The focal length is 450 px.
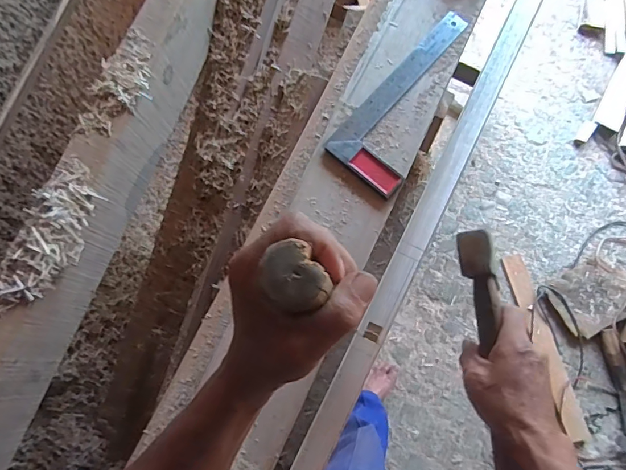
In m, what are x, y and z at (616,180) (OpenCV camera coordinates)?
(0.922, -0.162, 1.330)

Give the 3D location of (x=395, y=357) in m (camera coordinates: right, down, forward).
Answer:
(0.235, 0.348, 1.239)

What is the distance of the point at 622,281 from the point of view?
1.20 m

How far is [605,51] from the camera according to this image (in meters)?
1.46

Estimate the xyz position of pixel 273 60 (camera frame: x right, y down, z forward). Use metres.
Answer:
(-0.071, -0.325, 0.883)

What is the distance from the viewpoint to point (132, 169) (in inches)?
29.22

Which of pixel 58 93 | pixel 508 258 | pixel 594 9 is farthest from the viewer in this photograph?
pixel 594 9

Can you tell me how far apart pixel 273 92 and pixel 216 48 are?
0.12m

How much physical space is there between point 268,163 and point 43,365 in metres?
0.51

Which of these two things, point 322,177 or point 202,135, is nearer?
point 322,177

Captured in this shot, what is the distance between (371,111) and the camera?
2.219 ft

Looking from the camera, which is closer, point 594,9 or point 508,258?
point 508,258

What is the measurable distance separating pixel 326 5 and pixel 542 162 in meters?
0.86

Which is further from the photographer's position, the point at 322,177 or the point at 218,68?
the point at 218,68

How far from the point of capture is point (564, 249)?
1278mm

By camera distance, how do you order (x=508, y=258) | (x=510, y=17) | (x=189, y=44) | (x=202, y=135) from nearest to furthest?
(x=510, y=17) → (x=189, y=44) → (x=202, y=135) → (x=508, y=258)

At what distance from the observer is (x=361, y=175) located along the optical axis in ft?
2.11

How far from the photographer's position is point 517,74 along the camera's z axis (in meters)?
1.44

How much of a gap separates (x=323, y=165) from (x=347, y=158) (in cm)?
3.6

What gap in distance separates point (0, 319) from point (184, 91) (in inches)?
17.76

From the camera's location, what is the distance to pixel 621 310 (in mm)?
1172

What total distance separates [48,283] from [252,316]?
486 millimetres

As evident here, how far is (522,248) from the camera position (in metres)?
1.29
